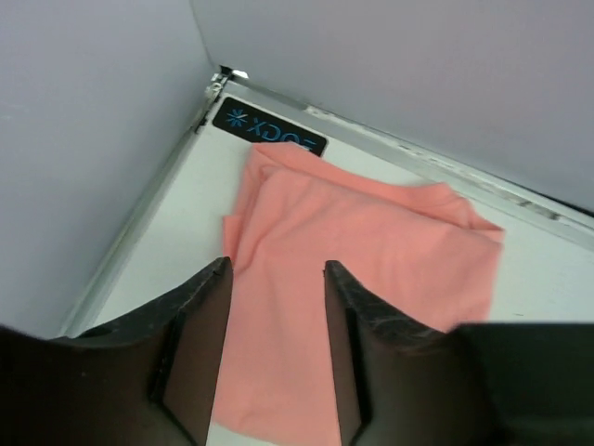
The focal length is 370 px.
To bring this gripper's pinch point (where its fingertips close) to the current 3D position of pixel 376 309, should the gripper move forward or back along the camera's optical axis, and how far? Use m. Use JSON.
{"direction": "back", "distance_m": 0.058}

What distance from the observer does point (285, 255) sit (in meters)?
0.319

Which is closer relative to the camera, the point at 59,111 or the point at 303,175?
the point at 59,111

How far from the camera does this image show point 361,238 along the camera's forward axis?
314 millimetres

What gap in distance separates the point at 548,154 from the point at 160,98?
331 mm

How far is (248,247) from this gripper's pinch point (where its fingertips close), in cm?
16.8

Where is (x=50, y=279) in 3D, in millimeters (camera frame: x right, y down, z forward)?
(-195, 43, 294)

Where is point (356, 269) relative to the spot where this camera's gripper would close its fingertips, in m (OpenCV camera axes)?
(0.062, 0.020, 0.158)

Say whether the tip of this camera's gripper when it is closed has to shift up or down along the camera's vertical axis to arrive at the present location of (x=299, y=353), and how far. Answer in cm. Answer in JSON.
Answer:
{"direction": "down", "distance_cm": 8.5}

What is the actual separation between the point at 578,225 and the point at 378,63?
0.804ft

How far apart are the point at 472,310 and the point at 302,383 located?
0.156m

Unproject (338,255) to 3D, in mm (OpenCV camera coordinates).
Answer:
(41, 25, 313)

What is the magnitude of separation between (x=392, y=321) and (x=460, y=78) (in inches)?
9.29

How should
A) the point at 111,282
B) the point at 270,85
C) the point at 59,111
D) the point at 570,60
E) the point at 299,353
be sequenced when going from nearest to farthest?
the point at 570,60
the point at 59,111
the point at 299,353
the point at 111,282
the point at 270,85

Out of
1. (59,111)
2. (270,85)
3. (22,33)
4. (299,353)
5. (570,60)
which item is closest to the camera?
(22,33)

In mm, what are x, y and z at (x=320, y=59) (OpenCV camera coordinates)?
(25, -139, 300)

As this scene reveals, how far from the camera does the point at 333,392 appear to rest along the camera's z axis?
284 mm

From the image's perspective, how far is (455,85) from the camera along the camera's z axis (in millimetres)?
264

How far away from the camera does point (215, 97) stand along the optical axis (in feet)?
1.181

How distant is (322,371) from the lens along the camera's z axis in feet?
0.934

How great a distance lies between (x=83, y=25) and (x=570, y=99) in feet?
1.019

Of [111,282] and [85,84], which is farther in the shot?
[111,282]

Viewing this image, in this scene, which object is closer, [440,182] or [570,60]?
[570,60]

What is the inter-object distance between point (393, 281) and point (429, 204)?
3.06 inches

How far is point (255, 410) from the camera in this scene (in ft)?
0.921

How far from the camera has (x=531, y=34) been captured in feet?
0.675

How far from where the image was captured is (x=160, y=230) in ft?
1.062
